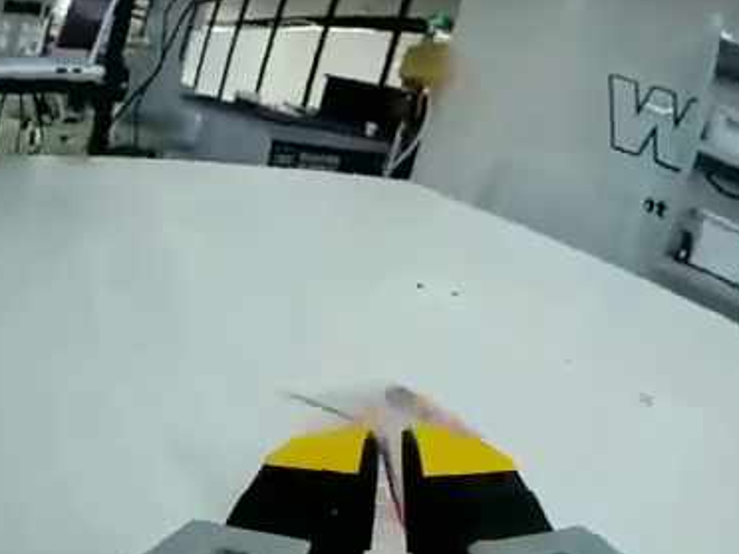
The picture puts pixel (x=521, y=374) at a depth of two hundred eighty-seven millimetres.
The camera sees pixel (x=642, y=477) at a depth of one hundred ninety-two millimetres.
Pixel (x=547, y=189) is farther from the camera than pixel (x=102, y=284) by eight hundred forty-seven millimetres.
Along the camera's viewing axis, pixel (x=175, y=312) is two hundred forty-six millimetres out.
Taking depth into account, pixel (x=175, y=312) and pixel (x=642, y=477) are three hundred six millimetres apart.
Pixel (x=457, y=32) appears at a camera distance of two thousand four hundred sixty-eight millimetres.
